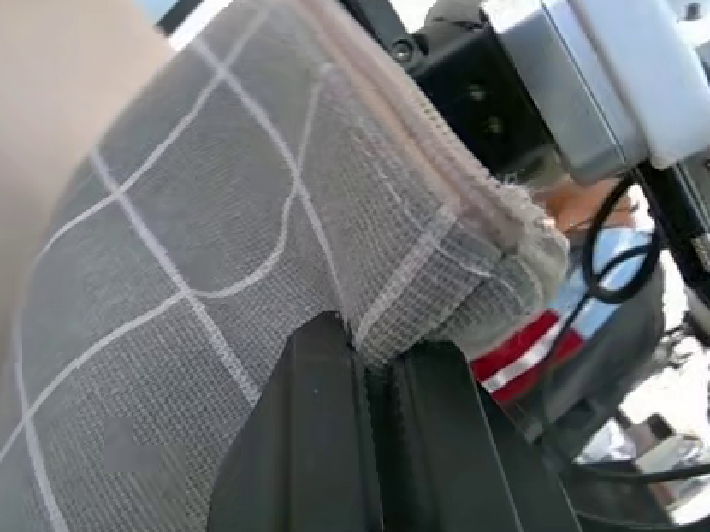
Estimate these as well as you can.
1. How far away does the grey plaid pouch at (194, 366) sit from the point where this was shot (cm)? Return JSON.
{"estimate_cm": 10.9}
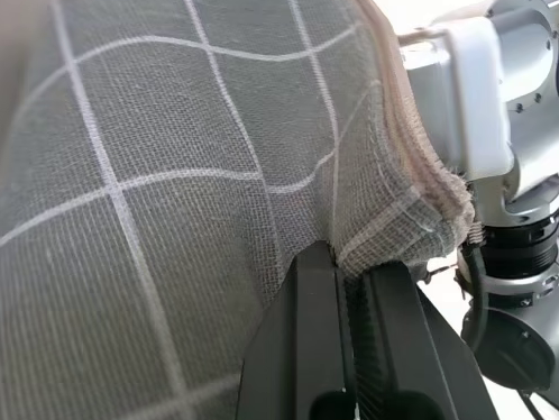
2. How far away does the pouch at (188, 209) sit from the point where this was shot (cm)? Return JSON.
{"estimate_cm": 9.2}
